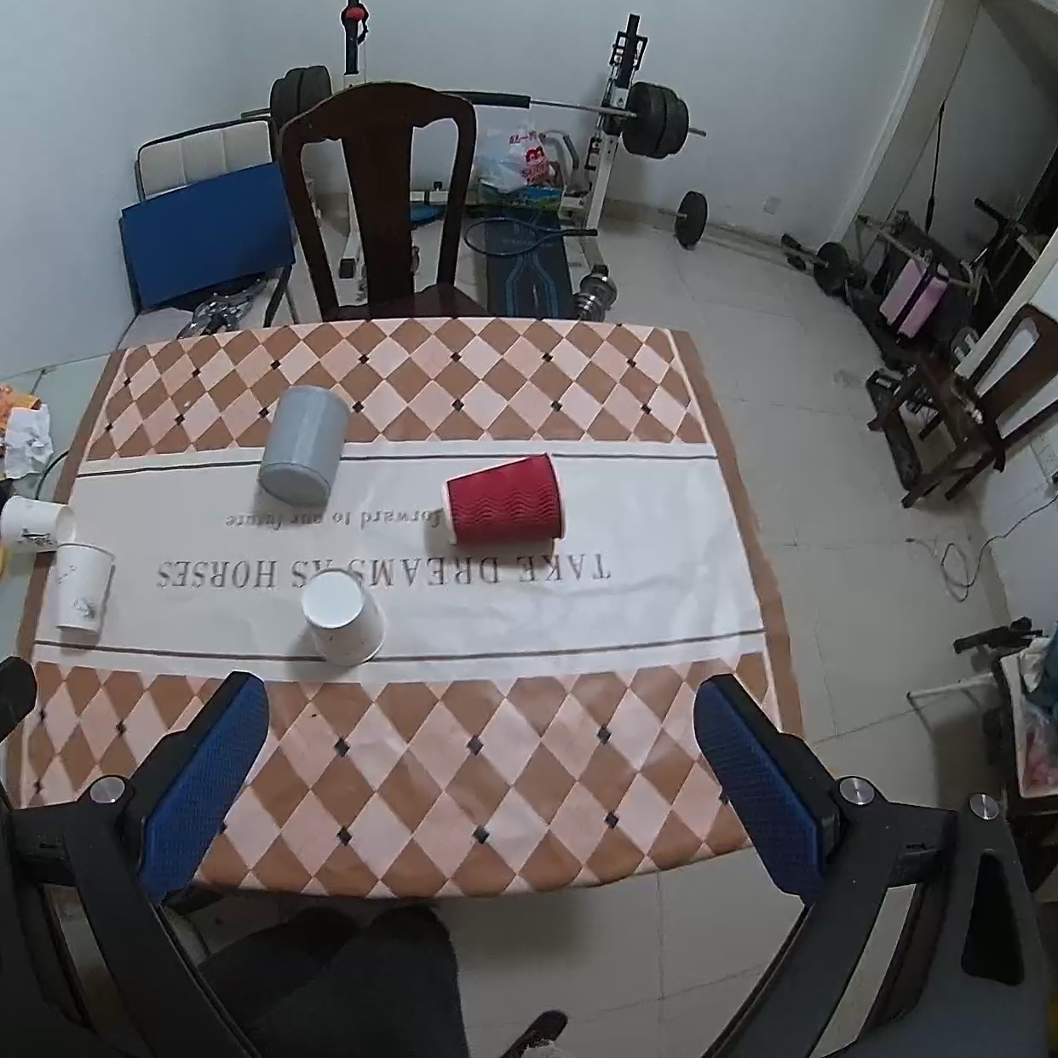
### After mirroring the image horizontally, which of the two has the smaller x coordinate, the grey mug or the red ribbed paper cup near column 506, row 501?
the red ribbed paper cup

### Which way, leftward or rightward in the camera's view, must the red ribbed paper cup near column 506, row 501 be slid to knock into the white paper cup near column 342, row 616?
leftward

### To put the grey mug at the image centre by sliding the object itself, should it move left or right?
right

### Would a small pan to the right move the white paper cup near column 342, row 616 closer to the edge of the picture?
yes

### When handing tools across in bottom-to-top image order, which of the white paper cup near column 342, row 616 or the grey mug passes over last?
the grey mug

